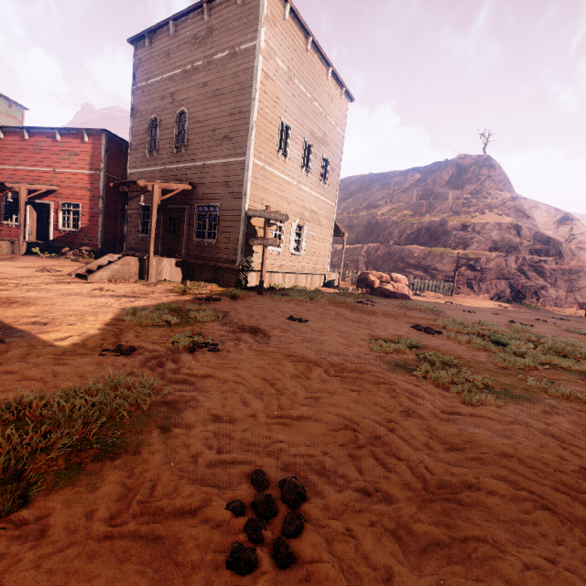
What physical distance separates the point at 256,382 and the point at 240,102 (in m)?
11.2

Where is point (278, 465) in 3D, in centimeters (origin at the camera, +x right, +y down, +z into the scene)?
(-10, 126, 213)

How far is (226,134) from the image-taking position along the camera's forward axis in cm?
1139

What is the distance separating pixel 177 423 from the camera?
8.29 feet

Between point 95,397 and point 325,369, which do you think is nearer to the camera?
point 95,397

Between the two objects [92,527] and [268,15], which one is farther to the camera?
[268,15]

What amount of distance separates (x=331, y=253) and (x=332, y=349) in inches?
1066

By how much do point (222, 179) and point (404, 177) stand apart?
4764 centimetres

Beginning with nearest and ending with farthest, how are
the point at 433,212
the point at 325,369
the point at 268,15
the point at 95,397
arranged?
the point at 95,397, the point at 325,369, the point at 268,15, the point at 433,212

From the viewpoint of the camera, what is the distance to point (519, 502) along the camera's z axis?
6.77ft

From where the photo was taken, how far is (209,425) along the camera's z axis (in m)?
2.54

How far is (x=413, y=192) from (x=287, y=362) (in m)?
47.8

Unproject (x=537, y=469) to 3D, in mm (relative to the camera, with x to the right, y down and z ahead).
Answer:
(2057, 1480, 2461)

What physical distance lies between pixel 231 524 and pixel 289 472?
1.83 ft

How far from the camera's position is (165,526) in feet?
5.22

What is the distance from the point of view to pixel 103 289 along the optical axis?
837 centimetres

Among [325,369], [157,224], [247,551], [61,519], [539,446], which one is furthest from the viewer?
[157,224]

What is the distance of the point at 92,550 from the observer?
55.4 inches

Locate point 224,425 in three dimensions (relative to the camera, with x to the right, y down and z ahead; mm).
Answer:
(-597, 1158, 2564)

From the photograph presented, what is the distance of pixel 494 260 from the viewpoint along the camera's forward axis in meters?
22.6

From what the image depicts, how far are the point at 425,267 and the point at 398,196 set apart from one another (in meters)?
25.9

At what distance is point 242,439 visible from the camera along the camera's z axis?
2.41 m

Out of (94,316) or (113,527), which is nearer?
(113,527)
